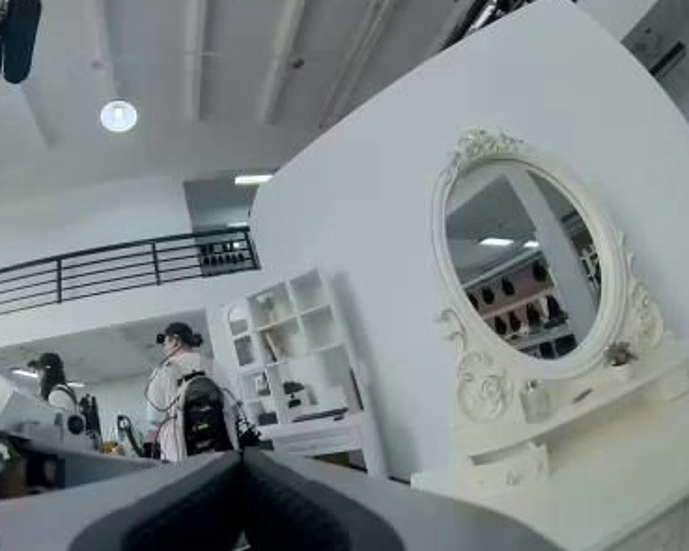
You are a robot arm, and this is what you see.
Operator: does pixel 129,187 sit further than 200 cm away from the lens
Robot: Yes
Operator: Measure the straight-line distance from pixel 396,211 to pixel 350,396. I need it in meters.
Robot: 1.291 m
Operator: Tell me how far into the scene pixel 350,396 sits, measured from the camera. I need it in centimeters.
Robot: 193.2 cm
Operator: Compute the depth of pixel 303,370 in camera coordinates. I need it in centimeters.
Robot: 284.3 cm
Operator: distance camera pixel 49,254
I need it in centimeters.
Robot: 256.7 cm
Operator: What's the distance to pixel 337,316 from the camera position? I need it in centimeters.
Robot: 212.7 cm
